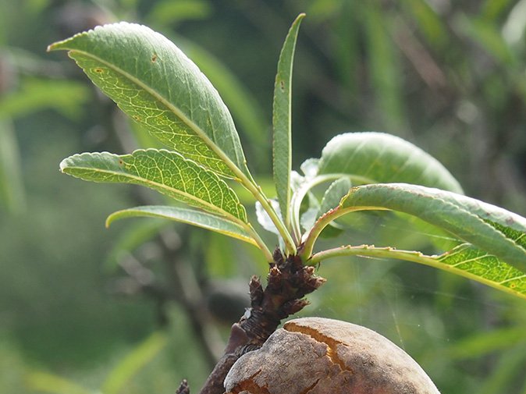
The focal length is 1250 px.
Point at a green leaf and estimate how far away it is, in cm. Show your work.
Position in the image: (284, 118)
Endpoints: (289, 225), (300, 14)
Apparent size = sqrt((300 - 289)^2 + (225 - 14)^2) = 211 px
Physical size: about 3.6 cm
Depth = focal length * physical size / apparent size = 1250 * 3.6 / 211 = 21.3 cm
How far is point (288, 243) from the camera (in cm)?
21.0
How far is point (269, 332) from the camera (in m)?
0.206
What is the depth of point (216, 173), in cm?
20.9
